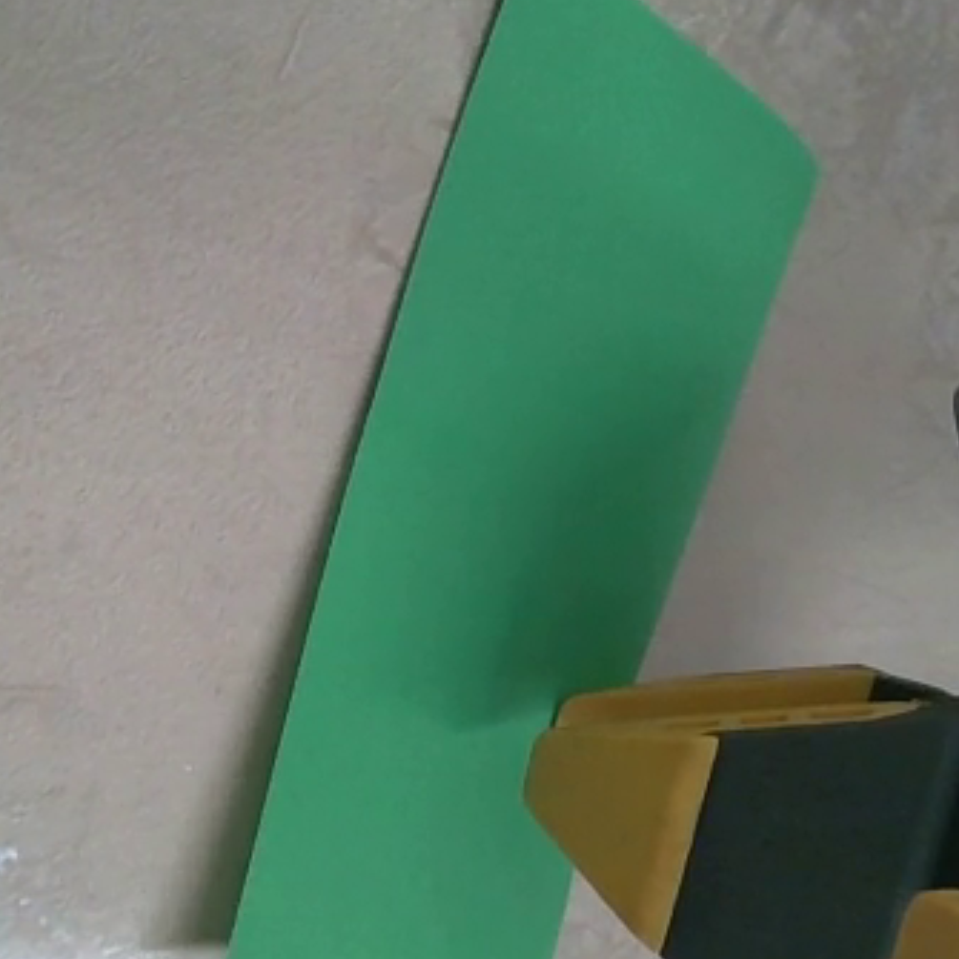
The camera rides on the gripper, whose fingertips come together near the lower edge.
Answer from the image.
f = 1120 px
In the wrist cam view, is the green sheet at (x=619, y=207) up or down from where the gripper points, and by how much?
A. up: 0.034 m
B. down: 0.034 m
A
